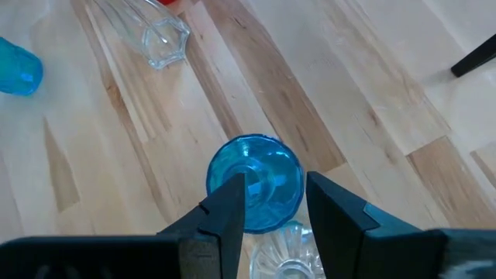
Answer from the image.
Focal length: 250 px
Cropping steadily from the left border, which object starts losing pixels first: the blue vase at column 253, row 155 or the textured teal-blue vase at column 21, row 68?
the textured teal-blue vase
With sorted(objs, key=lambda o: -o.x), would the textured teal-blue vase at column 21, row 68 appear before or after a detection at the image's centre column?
after
